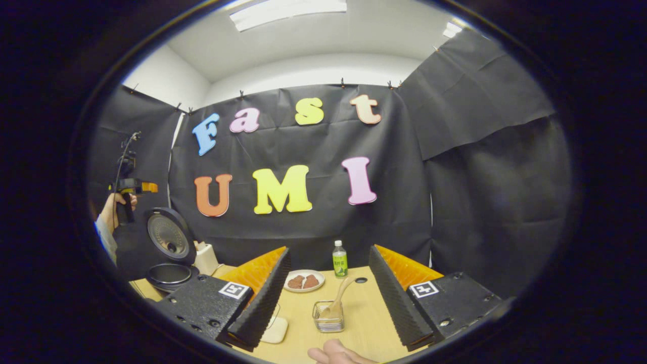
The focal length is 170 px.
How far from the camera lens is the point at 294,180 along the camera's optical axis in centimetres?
92.6

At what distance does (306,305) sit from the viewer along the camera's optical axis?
407mm

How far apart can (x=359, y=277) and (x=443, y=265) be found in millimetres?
574

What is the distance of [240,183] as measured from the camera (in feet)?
2.955

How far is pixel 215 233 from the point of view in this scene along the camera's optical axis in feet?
2.655

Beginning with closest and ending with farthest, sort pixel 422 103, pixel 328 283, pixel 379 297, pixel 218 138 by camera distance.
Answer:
1. pixel 379 297
2. pixel 328 283
3. pixel 422 103
4. pixel 218 138

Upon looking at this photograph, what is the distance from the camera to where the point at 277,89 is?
38.56 inches

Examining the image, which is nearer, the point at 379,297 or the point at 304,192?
the point at 379,297

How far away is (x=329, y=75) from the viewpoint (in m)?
1.382

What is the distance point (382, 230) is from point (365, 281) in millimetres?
390

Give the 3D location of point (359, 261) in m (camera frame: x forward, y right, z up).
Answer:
(0.838, 0.202, -0.504)

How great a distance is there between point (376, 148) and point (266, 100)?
857 mm

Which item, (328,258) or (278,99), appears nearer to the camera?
(328,258)

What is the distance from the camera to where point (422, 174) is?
86.1 centimetres

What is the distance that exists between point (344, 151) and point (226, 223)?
0.877 m

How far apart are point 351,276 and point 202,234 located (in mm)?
943

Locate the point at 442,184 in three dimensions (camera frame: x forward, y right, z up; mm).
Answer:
(739, 665, 7)

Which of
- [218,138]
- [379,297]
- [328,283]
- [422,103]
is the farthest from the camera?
[218,138]

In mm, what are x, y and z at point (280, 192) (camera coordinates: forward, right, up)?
(911, -256, -46)

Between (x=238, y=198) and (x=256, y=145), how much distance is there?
0.395 metres

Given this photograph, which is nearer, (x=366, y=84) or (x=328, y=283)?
(x=328, y=283)

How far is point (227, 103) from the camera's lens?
948 millimetres

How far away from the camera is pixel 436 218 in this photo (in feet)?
2.549
